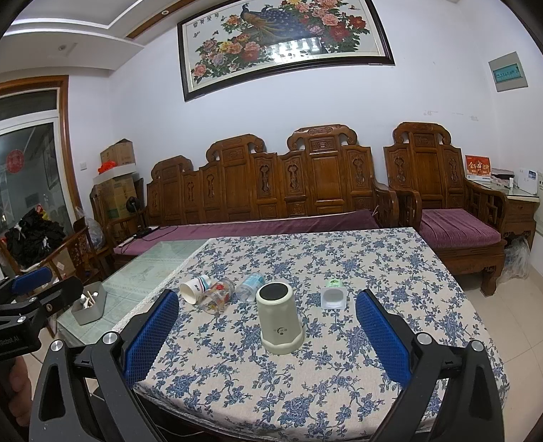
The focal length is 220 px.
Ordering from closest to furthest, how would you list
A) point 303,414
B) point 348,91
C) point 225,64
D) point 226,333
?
point 303,414 < point 226,333 < point 348,91 < point 225,64

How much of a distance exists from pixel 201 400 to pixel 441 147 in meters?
1.944

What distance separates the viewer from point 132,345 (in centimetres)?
6.2

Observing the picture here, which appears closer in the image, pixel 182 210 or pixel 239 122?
pixel 239 122

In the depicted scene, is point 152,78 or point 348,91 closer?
point 348,91

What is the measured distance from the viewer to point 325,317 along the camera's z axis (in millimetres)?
474

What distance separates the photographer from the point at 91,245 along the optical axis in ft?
3.692

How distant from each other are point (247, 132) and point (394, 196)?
1251 millimetres

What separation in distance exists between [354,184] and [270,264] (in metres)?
1.046

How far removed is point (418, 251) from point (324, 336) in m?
0.505

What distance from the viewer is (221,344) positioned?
0.430 metres

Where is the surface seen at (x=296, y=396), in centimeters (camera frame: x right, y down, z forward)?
(4.5, 30.0, 28.5)

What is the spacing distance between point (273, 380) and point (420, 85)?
6.539ft

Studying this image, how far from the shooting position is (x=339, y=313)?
1.559 feet

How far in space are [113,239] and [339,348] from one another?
1.969 metres

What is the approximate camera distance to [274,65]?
1448 mm

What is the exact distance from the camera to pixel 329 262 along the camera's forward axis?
0.710 metres

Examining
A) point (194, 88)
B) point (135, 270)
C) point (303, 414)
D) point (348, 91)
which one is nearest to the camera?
point (303, 414)

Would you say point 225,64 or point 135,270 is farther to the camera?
point 225,64

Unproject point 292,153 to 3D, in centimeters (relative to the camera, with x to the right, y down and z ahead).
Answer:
(15.9, -51.2, 161.6)

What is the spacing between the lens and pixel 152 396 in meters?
0.309

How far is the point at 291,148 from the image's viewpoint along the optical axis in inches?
63.44

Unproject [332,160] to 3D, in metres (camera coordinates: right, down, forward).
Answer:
(0.449, -0.449, 1.532)
